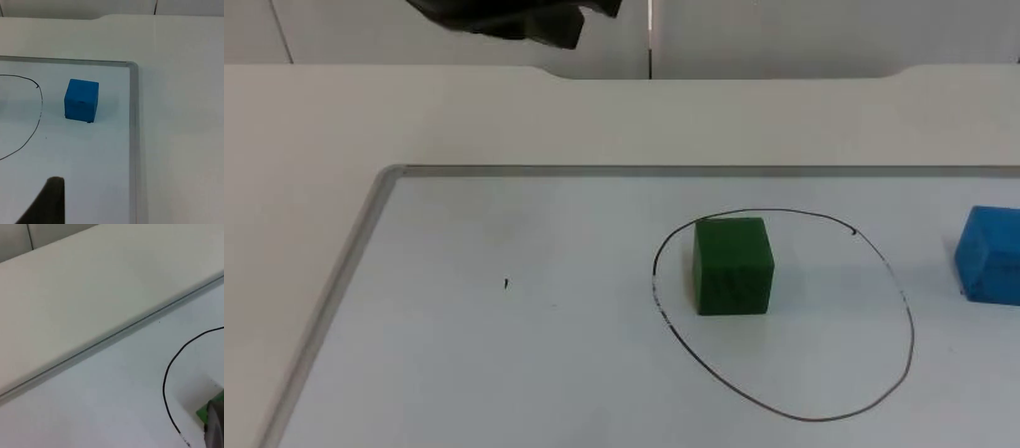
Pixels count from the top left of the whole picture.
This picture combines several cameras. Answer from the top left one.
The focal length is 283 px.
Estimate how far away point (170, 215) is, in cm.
37.4
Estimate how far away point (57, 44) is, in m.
0.641
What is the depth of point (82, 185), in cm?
40.3
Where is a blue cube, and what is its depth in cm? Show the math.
Position in the image: (81, 100)
Edge pixels: (78, 119), (84, 80)
Apparent size = √((84 - 78)² + (119 - 80)²) = 39 px
Real size ≈ 6.7 cm
Depth = focal length · real size / apparent size = 283 · 6.7 / 39 = 48.6 cm
